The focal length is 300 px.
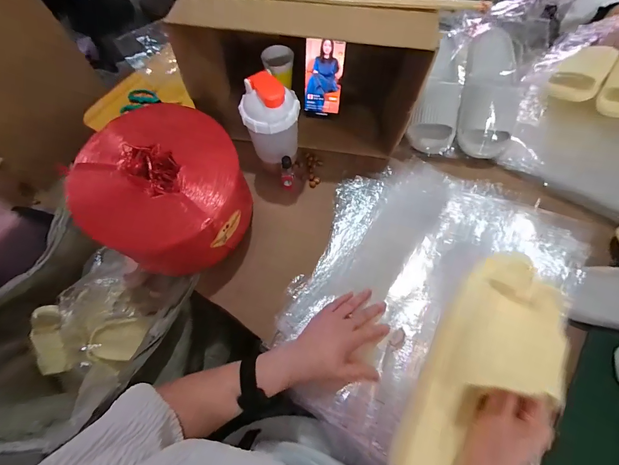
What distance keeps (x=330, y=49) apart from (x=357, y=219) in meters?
0.315

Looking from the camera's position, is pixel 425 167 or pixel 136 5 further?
pixel 136 5

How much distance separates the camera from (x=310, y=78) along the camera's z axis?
0.593 meters

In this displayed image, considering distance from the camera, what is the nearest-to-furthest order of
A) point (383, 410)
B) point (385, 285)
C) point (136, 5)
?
point (383, 410) < point (385, 285) < point (136, 5)

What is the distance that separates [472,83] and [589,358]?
52.1 cm

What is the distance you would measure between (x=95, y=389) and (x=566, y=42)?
1149 millimetres

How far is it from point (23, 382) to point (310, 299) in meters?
0.593

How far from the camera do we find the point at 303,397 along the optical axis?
17.17 inches

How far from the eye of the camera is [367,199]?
0.539 meters

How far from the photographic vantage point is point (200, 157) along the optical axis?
482mm

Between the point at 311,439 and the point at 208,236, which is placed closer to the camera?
the point at 208,236

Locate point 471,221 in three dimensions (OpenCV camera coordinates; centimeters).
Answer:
(28.4, -1.9, 53.0)

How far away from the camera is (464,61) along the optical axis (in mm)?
649

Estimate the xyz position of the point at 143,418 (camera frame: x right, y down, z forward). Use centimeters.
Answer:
(-17.3, 19.4, 31.9)

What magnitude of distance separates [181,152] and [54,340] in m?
0.485

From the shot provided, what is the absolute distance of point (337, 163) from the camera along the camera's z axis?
0.606m

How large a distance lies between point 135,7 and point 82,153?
89.07 inches

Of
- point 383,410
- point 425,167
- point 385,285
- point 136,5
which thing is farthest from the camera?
point 136,5

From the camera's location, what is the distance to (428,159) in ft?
2.044

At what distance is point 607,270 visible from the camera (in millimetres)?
518

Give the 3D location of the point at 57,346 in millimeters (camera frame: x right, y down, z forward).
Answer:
(-512, 230, 616)

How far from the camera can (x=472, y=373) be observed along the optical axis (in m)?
0.283

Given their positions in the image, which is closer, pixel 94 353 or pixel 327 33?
pixel 327 33
